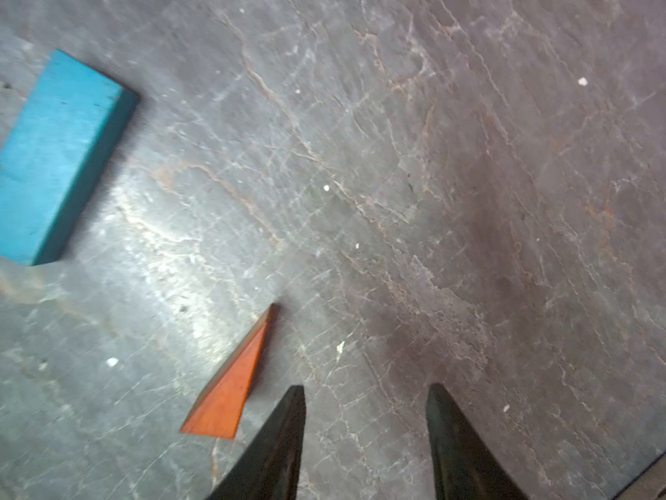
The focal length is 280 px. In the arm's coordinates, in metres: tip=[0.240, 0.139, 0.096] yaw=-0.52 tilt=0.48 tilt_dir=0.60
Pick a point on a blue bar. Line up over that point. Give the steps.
Blue bar: pixel (49, 160)
Spot straight below the gripper: (334, 324)
Error right in the picture ≈ -0.132 m
Error up in the picture ≈ 0.084 m
Picture right, in the arm's axes = (cos(yaw), sin(yaw)) = (cos(-0.52), sin(-0.52)) = (0.868, -0.497)
Picture up, in the arm's axes = (-sin(yaw), cos(yaw)) = (0.497, 0.868)
Move = error right * picture right + error up * picture up = -0.132 * (0.868, -0.497) + 0.084 * (0.497, 0.868) = (-0.073, 0.139) m
New position = tip + move = (0.240, 0.139) + (-0.073, 0.139) = (0.167, 0.278) m
Length of the move = sqrt((-0.073)^2 + 0.139^2) = 0.157 m
Lined up before the move (within 0.02 m)? 0.157 >= 0.02, so no
